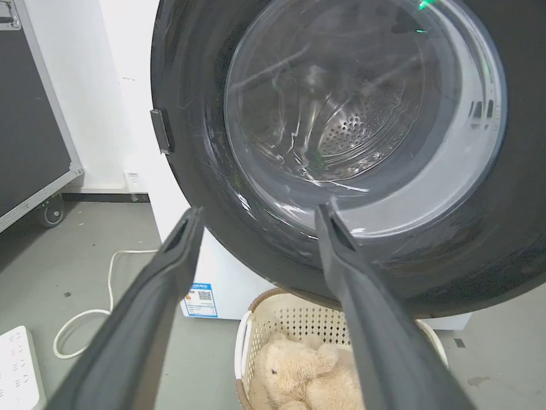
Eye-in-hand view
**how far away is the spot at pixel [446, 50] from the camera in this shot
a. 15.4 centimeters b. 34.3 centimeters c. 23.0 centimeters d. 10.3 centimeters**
b. 34.3 centimeters

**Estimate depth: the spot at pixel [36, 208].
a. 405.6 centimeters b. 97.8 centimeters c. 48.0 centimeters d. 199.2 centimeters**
b. 97.8 centimeters

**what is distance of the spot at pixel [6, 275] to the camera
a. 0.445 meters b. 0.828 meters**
b. 0.828 meters

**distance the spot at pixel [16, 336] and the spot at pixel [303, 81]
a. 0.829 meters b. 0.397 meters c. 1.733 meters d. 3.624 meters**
a. 0.829 meters

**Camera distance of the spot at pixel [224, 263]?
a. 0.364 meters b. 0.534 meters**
b. 0.534 meters

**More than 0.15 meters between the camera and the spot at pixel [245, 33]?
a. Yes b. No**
a. Yes

